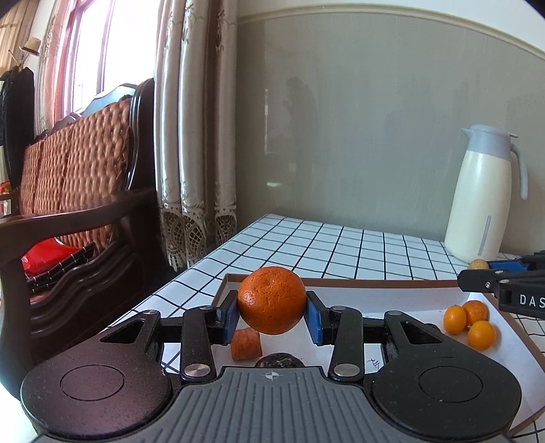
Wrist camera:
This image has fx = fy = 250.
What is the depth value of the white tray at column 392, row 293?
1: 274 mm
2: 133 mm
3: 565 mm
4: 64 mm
1

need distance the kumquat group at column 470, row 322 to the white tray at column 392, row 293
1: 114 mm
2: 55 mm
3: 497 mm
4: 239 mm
1

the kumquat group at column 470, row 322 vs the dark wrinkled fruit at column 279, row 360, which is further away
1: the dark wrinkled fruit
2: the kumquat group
2

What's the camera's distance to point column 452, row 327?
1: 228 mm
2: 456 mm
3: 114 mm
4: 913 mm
1

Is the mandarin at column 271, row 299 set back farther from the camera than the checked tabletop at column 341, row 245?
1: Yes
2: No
2

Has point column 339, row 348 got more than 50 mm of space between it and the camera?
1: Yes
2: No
1

